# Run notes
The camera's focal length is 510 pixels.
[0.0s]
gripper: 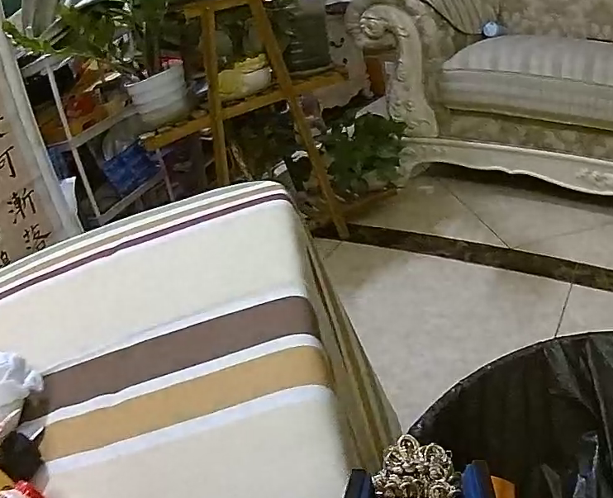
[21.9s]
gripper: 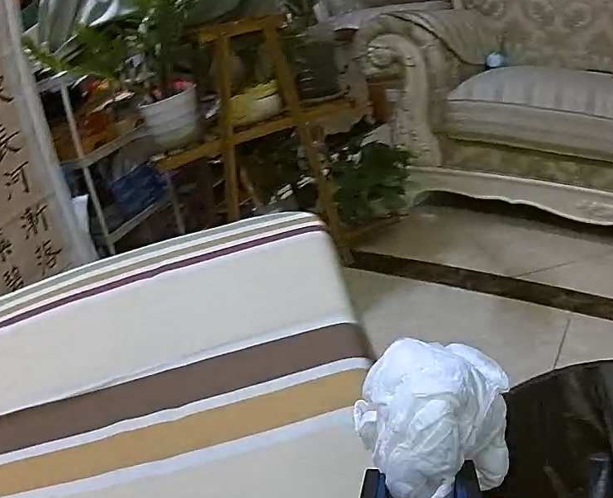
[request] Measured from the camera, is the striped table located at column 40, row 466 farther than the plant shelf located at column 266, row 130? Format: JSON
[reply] {"answer": false}
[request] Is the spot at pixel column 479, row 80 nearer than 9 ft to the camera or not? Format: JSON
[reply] {"answer": true}
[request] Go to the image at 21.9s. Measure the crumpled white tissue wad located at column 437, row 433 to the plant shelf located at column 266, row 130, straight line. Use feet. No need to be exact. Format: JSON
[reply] {"answer_ft": 4}
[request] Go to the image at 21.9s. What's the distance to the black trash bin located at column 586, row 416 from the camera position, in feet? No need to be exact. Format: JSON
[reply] {"answer_ft": 1}
